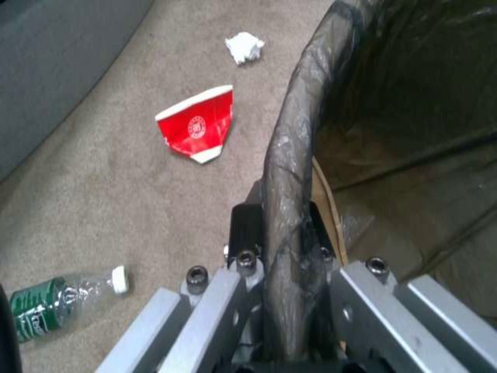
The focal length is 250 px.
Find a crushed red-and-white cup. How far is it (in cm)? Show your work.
Position in the image: (194, 126)
Opposite edges: (167, 143), (232, 114)
Size in pixels = sqrt((232 - 167)**2 + (143 - 114)**2) = 71 px
Real size ~ 14.4 cm
Depth = focal length * real size / size in pixels = 250 * 14.4 / 71 = 50.7 cm
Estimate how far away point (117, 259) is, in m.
0.45
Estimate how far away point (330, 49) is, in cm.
12.7
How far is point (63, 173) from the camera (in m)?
0.52
